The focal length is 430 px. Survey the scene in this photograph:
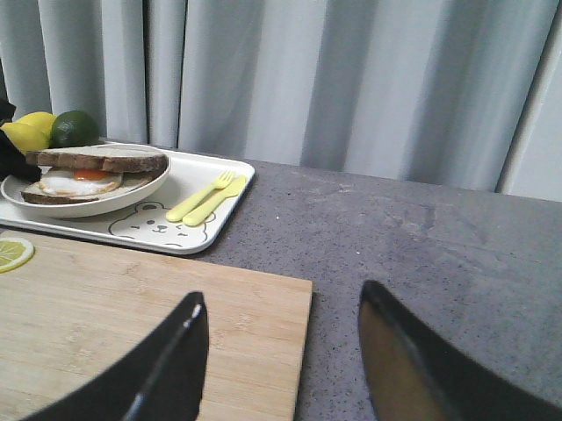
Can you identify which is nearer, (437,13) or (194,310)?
(194,310)

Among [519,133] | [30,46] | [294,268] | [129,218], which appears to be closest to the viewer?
[294,268]

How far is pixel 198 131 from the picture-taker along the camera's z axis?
0.763 m

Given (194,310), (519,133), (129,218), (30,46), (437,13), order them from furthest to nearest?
(30,46), (519,133), (437,13), (129,218), (194,310)

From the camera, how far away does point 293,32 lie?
679 mm

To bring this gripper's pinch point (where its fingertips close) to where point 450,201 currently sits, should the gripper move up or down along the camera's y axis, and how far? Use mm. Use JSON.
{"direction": "up", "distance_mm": 31}

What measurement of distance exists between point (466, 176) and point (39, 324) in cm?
64.9

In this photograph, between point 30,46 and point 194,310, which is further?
point 30,46

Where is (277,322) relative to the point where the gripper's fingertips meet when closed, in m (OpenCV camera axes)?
(-0.003, 0.072, 0.252)

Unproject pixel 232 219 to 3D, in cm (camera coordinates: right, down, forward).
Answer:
(-5.9, 2.5, 55.5)

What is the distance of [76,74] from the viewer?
76.3cm

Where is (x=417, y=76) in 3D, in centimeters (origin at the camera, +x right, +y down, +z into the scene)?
(21.5, -19.1, 67.1)

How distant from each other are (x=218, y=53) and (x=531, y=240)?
21.24 inches

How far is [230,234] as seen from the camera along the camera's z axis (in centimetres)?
52.1

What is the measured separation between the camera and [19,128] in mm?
615

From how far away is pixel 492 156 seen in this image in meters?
0.700

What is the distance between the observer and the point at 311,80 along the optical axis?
2.288ft

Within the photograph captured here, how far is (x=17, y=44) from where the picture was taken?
0.762m

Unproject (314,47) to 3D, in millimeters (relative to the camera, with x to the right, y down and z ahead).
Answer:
(57, -237, 674)

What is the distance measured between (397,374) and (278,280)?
341mm

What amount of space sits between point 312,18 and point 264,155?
0.804ft

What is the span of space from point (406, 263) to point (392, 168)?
10.95 inches

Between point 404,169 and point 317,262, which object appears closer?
point 317,262

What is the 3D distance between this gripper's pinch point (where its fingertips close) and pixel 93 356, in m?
0.261

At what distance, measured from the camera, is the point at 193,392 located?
9.3cm

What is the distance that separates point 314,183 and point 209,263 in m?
0.294

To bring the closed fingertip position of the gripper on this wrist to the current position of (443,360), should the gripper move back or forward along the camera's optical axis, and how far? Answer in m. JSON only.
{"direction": "back", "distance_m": 0.041}
